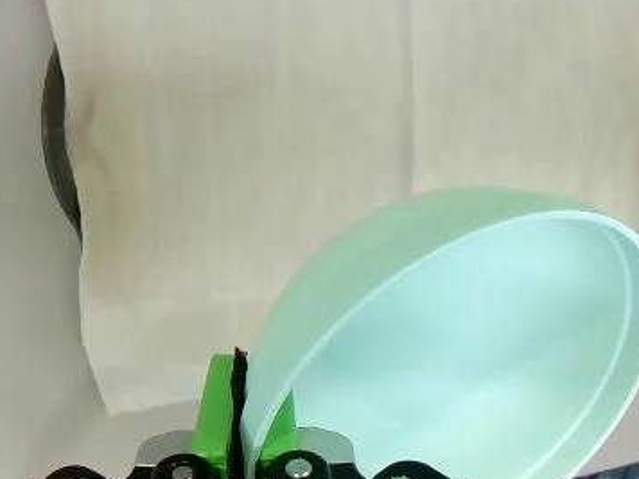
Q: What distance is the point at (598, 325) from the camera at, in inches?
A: roughly 6.6 in
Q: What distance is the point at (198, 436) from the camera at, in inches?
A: roughly 4.8 in
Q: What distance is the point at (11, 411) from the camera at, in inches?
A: roughly 16.1 in
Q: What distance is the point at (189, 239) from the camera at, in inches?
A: roughly 15.0 in
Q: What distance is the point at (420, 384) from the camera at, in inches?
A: roughly 7.0 in
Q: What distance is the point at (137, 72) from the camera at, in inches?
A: roughly 13.6 in
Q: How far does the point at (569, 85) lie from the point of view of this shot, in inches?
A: roughly 15.1 in
